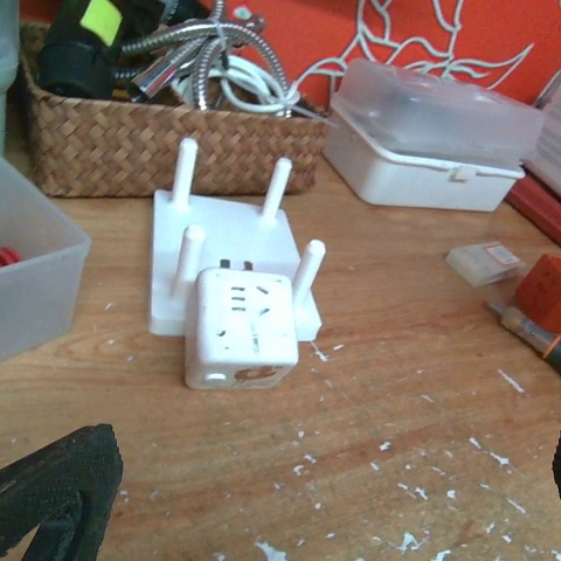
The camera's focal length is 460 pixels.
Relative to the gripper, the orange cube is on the right.
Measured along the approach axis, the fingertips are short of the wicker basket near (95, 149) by 11 inches.
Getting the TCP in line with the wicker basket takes 7 inches to the left and 1 inch up.
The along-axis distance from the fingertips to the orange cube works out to 13 inches.
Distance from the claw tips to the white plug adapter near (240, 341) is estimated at 6 inches.
